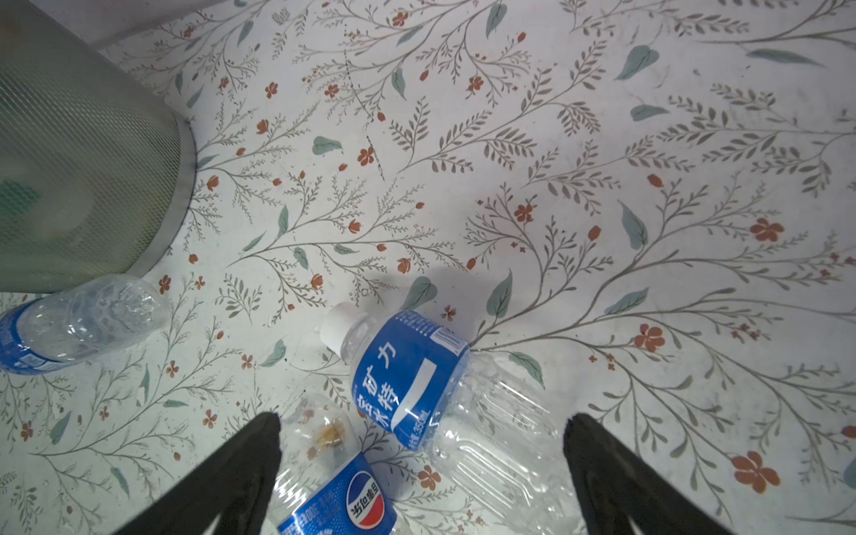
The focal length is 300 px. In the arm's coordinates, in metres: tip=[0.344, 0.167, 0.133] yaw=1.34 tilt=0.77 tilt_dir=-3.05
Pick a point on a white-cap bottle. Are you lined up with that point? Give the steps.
White-cap bottle: at (406, 371)
Where the gripper would land if lowered vertically: (476, 387)
Error right in the image: about -0.028 m
Error up in the image: about 0.013 m
Image right, in the arm's axes = (cos(yaw), sin(yaw)) = (cos(1.34), sin(1.34)) = (0.229, 0.973)
Image up, in the arm's axes = (-sin(yaw), cos(yaw)) = (-0.973, 0.229)
Move = error right * image right + error up * image up = -0.028 * (0.229, 0.973) + 0.013 * (-0.973, 0.229) = (-0.019, -0.024) m
Target = tip + move = (0.344, 0.167) + (-0.019, -0.024) = (0.325, 0.143) m
Length of the move = sqrt((-0.019)^2 + (-0.024)^2) = 0.031 m
Lined up (within 0.02 m)? 0.031 >= 0.02, so no
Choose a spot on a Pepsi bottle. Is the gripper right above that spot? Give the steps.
Pepsi bottle: at (342, 500)
Where the gripper would land if lowered vertically: (476, 387)
Error right in the image: about -0.070 m
Error up in the image: about -0.052 m
Image right, in the arm's axes = (cos(yaw), sin(yaw)) = (cos(1.34), sin(1.34)) = (0.229, 0.973)
Image up, in the arm's axes = (-sin(yaw), cos(yaw)) = (-0.973, 0.229)
Move = error right * image right + error up * image up = -0.070 * (0.229, 0.973) + (-0.052) * (-0.973, 0.229) = (0.035, -0.080) m
Target = tip + move = (0.344, 0.167) + (0.035, -0.080) = (0.379, 0.087) m
Length of the move = sqrt(0.035^2 + (-0.080)^2) = 0.087 m
Lined up (within 0.02 m)? 0.087 >= 0.02, so no
